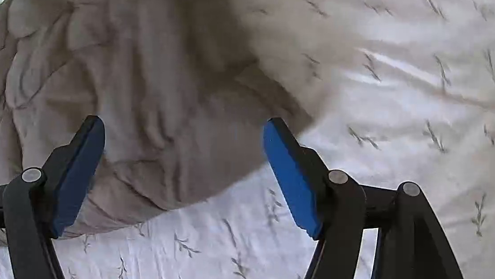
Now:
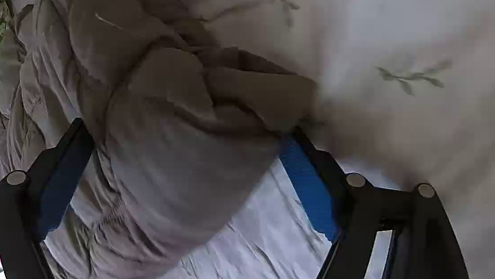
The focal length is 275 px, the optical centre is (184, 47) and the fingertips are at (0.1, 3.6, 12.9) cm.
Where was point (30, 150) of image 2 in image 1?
[64, 82]
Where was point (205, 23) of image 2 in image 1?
[252, 55]
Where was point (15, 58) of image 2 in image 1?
out of view
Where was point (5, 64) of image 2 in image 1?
out of view
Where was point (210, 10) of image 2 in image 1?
[261, 50]
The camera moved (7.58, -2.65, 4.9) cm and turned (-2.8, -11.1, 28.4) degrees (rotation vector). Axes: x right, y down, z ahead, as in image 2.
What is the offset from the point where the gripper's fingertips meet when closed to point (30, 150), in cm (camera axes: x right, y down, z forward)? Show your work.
In image 1: (64, 82)
Lens distortion: too large to triangulate
Estimated depth ≈ 16.5 cm
Right of the camera ≈ -11.0 cm
Down from the camera ≈ 7.3 cm
From the fingertips = (right, down, depth) - fingertips = (-11.0, 7.3, 16.5) - (0.1, 3.6, 12.9) = (-11.1, 3.7, 3.6) cm
Would the fingertips close on that exact spot? no
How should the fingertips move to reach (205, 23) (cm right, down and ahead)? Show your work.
In image 1: (252, 55)
Lens distortion: small
Without the rotation = (252, 55) rotated by (2.8, 11.1, -28.4) degrees = (302, -7)
Shift in x = 302 - 205 = 97 px
Pixels from centre = 302 - 184 = 118 px
Depth = (focal length × move right - pixels from centre × move ahead) / shift = (275 × 7.58 - 118 × 4.9) / 97 = (2084.5 - 578.2) / 97 = 1506.3 / 97 = 15.5 cm
Right of the camera = (x - centre x) × depth / focal length = (205 - 184) × 15.5 / 275 = 1.2 cm
Down from the camera = (y - centre y) × depth / focal length = (23 - 47) × 15.5 / 275 = -1.4 cm
From the fingertips = (right, down, depth) - fingertips = (1.2, -1.4, 15.5) - (0.1, 3.6, 12.9) = (1.1, -5.0, 2.6) cm
Would the fingertips close on that exact spot? no
